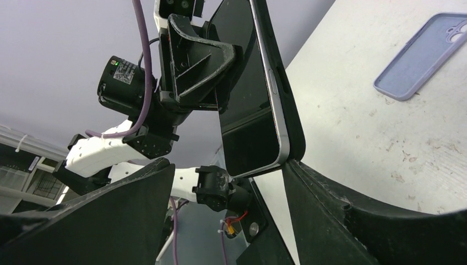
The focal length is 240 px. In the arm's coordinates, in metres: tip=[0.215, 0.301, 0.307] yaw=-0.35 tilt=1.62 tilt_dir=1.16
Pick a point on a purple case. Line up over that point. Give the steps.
Purple case: pixel (421, 55)
Spot straight below the gripper: (432, 256)
Gap right in the picture ≈ 0.136 m (measured in the arm's xy plane; from this camera angle, the point appears left of the landing spot)
Gap up in the picture ≈ 0.275 m
Picture right, in the arm's axes = (cos(yaw), sin(yaw)) = (cos(-0.35), sin(-0.35)) = (0.939, -0.343)
Picture up, in the arm's axes = (-sin(yaw), cos(yaw)) = (0.343, 0.939)
Move = gap right * picture right + gap up * picture up = 0.136 * (0.939, -0.343) + 0.275 * (0.343, 0.939) = (0.222, 0.212) m
New position = tip + move = (0.215, 0.301) + (0.222, 0.212) = (0.437, 0.513) m
Length of the move = sqrt(0.222^2 + 0.212^2) = 0.307 m
Lined up before the move (within 0.02 m)? 0.307 >= 0.02, so no
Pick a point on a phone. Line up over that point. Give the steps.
Phone: pixel (248, 99)
Spot straight below the gripper: (432, 256)
Gap right in the picture ≈ 0.018 m (measured in the arm's xy plane; from this camera angle, the point appears left of the landing spot)
Gap up in the picture ≈ 0.047 m
Picture right, in the arm's axes = (cos(yaw), sin(yaw)) = (cos(-0.35), sin(-0.35)) = (0.939, -0.343)
Picture up, in the arm's axes = (-sin(yaw), cos(yaw)) = (0.343, 0.939)
Move = gap right * picture right + gap up * picture up = 0.018 * (0.939, -0.343) + 0.047 * (0.343, 0.939) = (0.033, 0.038) m
New position = tip + move = (0.215, 0.301) + (0.033, 0.038) = (0.248, 0.339) m
Length of the move = sqrt(0.033^2 + 0.038^2) = 0.050 m
Lined up before the move (within 0.02 m)? 0.050 >= 0.02, so no
